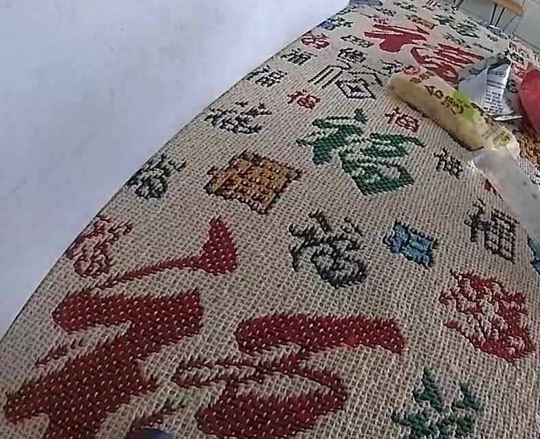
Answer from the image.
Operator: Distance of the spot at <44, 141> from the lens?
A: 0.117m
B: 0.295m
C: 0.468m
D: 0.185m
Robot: A
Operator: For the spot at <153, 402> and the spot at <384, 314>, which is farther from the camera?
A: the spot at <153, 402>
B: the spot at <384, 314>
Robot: B
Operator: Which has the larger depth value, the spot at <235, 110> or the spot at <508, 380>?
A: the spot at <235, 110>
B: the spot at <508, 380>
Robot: A
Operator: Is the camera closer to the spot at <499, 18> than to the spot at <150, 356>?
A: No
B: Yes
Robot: A
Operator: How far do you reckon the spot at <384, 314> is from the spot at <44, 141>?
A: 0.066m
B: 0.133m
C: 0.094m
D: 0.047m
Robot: B
